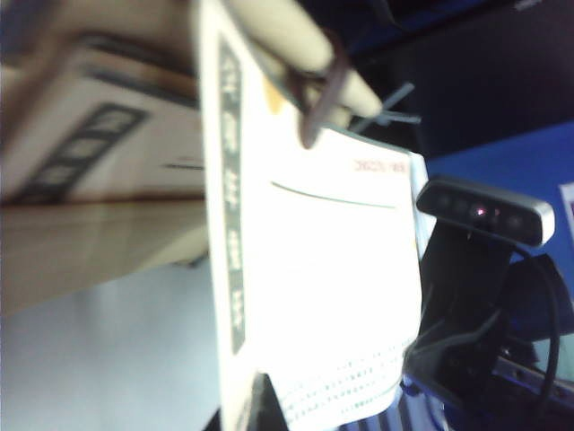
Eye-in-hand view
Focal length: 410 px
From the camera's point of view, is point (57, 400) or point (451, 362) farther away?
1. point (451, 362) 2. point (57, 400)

1. point (451, 362)

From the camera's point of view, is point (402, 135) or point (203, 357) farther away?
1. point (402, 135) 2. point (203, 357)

1. point (402, 135)

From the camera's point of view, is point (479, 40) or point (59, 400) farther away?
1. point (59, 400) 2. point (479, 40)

2. point (479, 40)

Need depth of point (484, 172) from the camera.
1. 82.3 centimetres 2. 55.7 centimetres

1. 82.3 centimetres

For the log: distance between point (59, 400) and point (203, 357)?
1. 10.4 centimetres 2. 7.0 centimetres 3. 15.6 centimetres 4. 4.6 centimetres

1. 10.4 centimetres

